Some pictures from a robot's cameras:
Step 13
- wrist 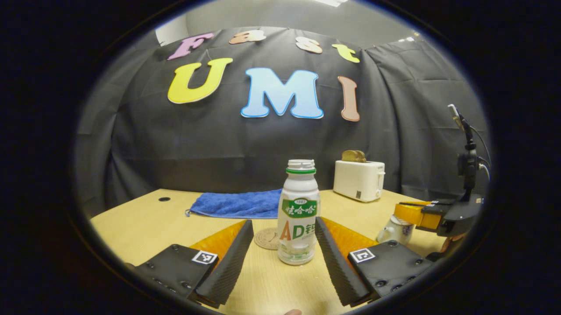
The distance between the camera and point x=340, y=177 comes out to 588mm.
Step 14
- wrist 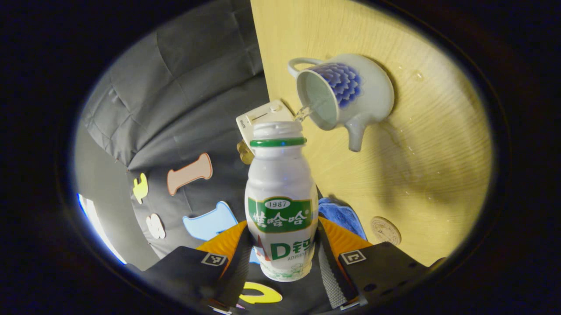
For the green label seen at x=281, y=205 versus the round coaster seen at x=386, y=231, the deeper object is the round coaster.
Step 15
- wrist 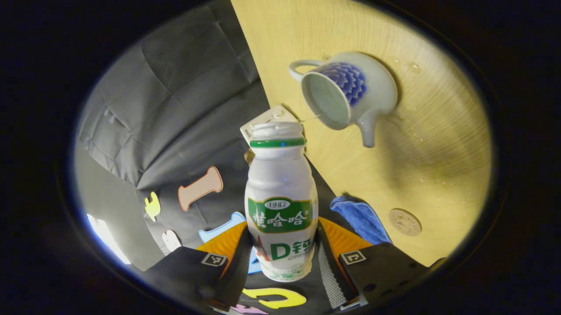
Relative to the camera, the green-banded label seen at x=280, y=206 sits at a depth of 89mm.
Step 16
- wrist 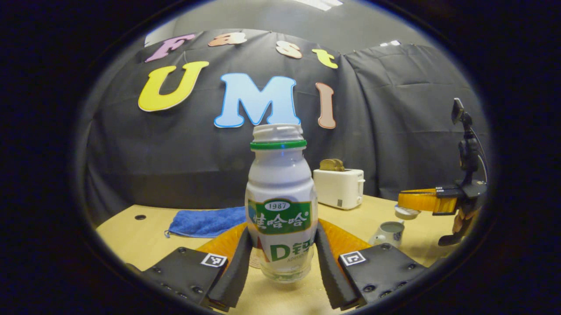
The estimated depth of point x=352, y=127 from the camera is 692mm.
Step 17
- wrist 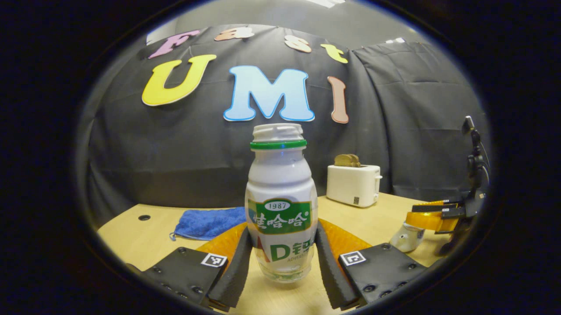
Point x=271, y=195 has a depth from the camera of 82mm.
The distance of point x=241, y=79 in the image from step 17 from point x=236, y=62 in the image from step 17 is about 124mm.
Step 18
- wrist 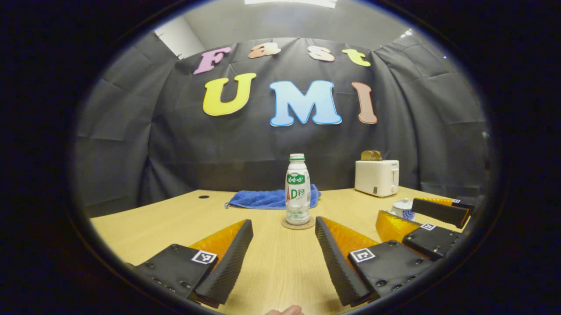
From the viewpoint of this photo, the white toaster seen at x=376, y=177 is 487mm away.
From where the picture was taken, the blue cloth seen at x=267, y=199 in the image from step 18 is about 496mm away.
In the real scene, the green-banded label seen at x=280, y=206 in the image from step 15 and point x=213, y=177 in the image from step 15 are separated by 613mm, point to point.
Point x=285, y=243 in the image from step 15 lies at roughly 91mm from the camera.
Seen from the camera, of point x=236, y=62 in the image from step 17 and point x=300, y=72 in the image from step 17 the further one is point x=300, y=72 in the image from step 17.
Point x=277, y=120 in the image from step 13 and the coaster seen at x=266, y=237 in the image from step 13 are 490mm apart.
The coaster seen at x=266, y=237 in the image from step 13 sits 265mm from the camera.
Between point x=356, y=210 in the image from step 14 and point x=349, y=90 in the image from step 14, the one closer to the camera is point x=349, y=90 in the image from step 14.
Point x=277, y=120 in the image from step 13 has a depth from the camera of 571mm.
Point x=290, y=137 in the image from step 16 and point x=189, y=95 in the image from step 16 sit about 522mm from each other.
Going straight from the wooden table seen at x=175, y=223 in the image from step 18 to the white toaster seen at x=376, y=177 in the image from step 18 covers 742mm.
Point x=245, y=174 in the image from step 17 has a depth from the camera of 493mm.
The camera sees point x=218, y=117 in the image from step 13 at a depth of 533mm.
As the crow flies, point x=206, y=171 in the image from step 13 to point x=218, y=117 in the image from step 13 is 265mm.
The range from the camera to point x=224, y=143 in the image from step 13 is 550mm.
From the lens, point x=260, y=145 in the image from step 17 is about 86mm away.
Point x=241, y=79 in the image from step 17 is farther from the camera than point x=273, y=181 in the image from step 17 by 377mm.
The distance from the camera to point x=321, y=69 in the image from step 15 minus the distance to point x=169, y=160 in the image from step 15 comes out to -557mm.
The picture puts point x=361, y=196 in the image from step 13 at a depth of 465mm.
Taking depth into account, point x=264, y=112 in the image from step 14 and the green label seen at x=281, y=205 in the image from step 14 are 357mm apart.
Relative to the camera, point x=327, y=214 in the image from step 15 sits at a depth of 491mm.
